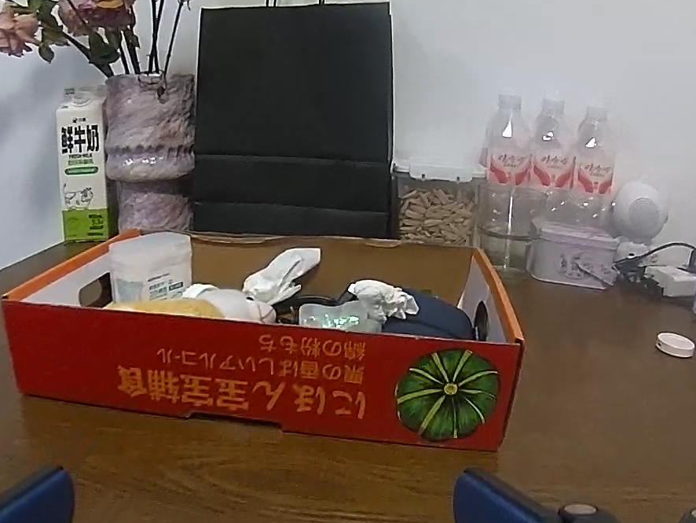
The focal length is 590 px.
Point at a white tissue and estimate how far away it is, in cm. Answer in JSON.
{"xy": [389, 302], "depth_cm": 37.8}
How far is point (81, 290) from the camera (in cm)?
44.8
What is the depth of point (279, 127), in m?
0.703
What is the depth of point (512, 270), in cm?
65.6
